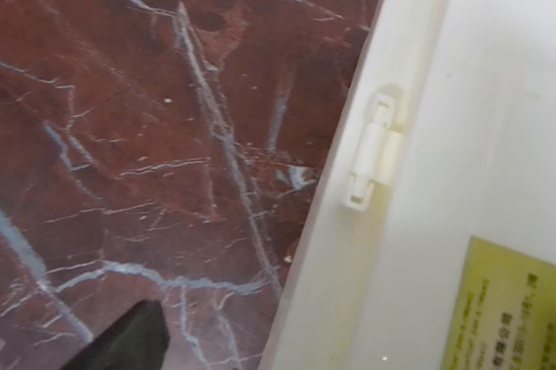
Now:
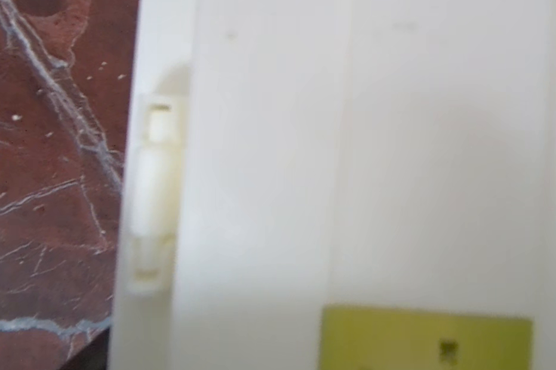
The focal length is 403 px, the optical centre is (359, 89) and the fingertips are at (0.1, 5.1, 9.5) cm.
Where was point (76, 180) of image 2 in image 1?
[202, 159]
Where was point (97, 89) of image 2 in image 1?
[235, 93]
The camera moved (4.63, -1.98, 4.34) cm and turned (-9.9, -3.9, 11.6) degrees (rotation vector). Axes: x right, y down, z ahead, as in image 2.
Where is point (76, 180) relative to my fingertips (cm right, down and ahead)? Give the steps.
Match in image 1: (202, 159)
Lens distortion: small
Corrected for the turn = (202, 159) rotated by (9.9, 3.9, -11.6) degrees = (245, 114)
Parallax in x = 245 - 76 = 169 px
Pixels from centre = 245 - 359 = -114 px
Depth = (focal length * move right - pixels from centre * move ahead) / parallax = (403 * 4.63 - (-114) * 4.34) / 169 = (1865.89 - (-494.76)) / 169 = 2360.65 / 169 = 14.0 cm
Right of the camera ~ -9.9 cm
Down from the camera ~ 2.9 cm
From the fingertips = (right, down, depth) - fingertips = (-9.9, 2.9, 14.0) - (0.1, 5.1, 9.5) = (-10.0, -2.2, 4.5) cm
Would the fingertips close on that exact spot? no
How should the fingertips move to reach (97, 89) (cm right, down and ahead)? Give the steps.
Match in image 1: (235, 93)
Lens distortion: small
Corrected for the turn = (235, 93) rotated by (9.9, 3.9, -11.6) degrees = (260, 46)
Parallax in x = 260 - 97 = 163 px
Pixels from centre = 260 - 359 = -99 px
Depth = (focal length * move right - pixels from centre * move ahead) / parallax = (403 * 4.63 - (-99) * 4.34) / 163 = (1865.89 - (-429.66)) / 163 = 2295.55 / 163 = 14.1 cm
Right of the camera = (x - centre x) * depth / focal length = (97 - 359) * 14.1 / 403 = -9.2 cm
Down from the camera = (y - centre y) * depth / focal length = (89 - 89) * 14.1 / 403 = 0.0 cm
From the fingertips = (right, down, depth) - fingertips = (-9.2, 0.0, 14.1) - (0.1, 5.1, 9.5) = (-9.3, -5.1, 4.6) cm
Would the fingertips close on that exact spot? no
